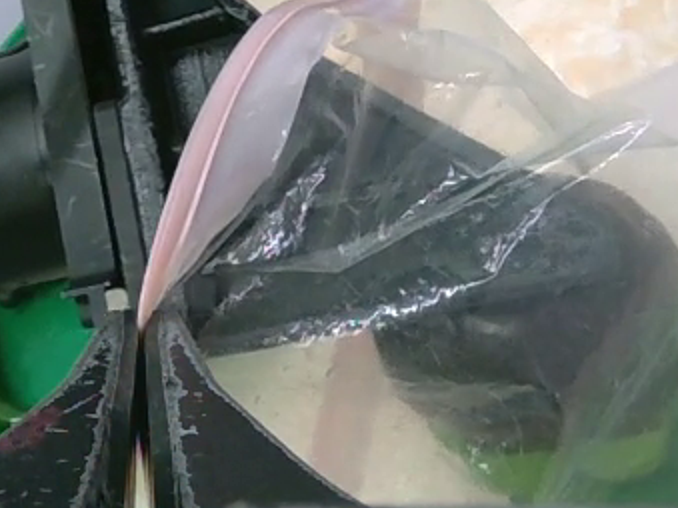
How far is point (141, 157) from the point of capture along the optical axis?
0.151m

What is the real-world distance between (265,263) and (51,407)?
6.8 cm

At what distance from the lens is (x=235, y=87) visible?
153mm

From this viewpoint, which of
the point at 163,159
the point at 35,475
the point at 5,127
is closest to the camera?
the point at 35,475

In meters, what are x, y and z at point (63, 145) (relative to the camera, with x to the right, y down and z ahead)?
(-0.054, -0.021, 0.163)

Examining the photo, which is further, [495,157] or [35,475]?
[495,157]

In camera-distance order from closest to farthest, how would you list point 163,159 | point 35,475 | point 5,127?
1. point 35,475
2. point 163,159
3. point 5,127

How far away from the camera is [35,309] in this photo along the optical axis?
544 millimetres

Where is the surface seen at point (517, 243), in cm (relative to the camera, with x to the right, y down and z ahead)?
(3.1, -0.2, 16.5)

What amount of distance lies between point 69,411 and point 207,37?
0.089 metres

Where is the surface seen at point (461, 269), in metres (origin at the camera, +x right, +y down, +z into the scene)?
(0.021, 0.003, 0.164)

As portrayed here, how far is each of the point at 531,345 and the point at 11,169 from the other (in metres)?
0.112

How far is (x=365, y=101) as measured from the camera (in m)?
0.164

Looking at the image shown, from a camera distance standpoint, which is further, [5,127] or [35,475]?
[5,127]

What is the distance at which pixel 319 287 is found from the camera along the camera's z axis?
0.161 m

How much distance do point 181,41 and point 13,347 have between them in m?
0.427

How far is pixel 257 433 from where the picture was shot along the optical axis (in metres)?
0.093

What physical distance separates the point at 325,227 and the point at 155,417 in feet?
0.231

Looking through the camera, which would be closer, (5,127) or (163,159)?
(163,159)

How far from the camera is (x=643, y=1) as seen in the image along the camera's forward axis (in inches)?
16.39

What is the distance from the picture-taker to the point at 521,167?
0.168 m

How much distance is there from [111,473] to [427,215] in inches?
3.72

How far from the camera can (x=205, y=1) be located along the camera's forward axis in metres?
0.157
